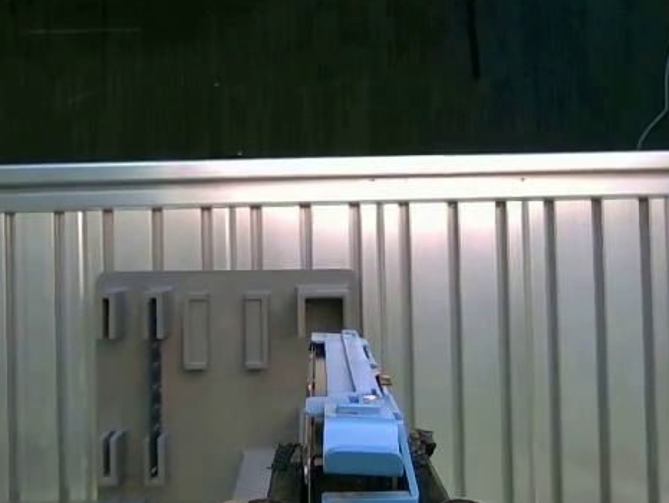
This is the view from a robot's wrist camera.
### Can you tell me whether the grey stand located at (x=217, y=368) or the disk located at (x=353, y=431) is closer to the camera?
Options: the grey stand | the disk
the disk

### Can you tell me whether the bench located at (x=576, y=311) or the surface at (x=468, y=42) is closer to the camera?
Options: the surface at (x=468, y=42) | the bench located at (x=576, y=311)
the bench located at (x=576, y=311)

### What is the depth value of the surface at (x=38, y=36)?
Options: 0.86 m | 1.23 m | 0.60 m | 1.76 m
1.23 m

